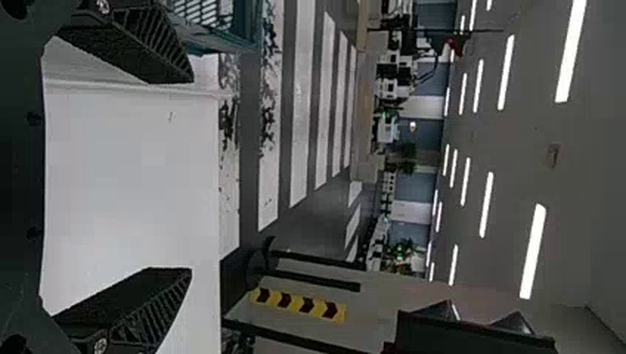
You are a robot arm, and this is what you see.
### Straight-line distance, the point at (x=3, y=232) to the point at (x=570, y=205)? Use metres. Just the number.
3.92

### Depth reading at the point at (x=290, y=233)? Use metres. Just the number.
3.49

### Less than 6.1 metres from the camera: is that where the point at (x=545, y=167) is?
Yes.

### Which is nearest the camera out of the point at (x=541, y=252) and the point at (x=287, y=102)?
point at (x=287, y=102)

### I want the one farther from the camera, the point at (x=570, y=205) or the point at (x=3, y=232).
point at (x=570, y=205)

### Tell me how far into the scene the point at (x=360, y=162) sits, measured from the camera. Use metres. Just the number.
7.07

